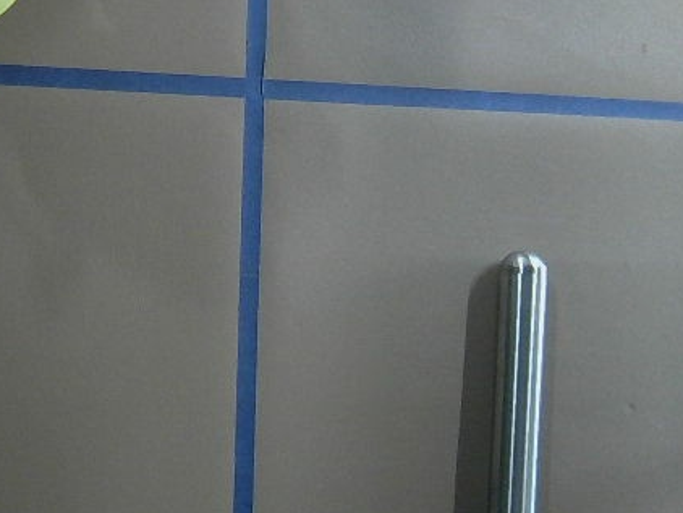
I need the actual distance from the surface at 266,246 to the surface at 256,431, not the on-screen one.
9.3 centimeters

Kindly provide the distance between the surface at 500,182 and the surface at 93,237.
20.8 centimeters

Under 20 centimeters from the camera, the surface at 178,83?
no

Checking: how far is the surface at 256,431 from my camera right now?
37.3 centimeters

Give the depth of the surface at 517,470 relative to the camera.
38.1 centimeters

